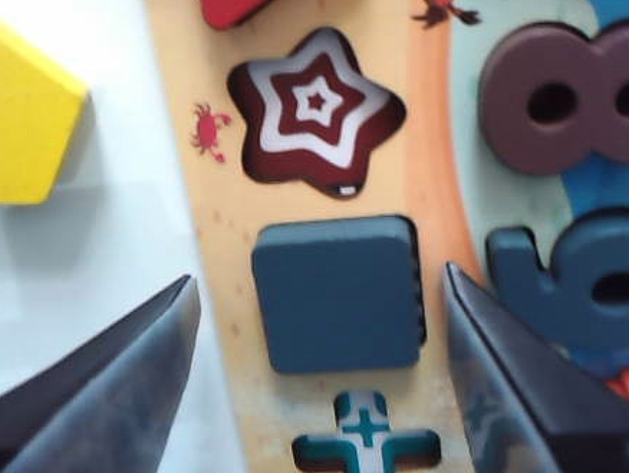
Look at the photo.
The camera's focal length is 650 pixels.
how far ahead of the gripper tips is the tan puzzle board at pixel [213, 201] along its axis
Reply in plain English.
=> For the fingertips to be even with the tan puzzle board at pixel [213, 201], the arm must advance 0.7cm.
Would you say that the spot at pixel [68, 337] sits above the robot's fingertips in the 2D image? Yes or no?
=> No.
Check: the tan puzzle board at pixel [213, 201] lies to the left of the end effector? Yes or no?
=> yes
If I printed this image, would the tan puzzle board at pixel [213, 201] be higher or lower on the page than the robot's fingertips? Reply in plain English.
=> In the image, the tan puzzle board at pixel [213, 201] appears higher than the robot's fingertips.
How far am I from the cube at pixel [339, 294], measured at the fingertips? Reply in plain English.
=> Measured at the fingertips, my distance to the cube at pixel [339, 294] is 0.5cm.
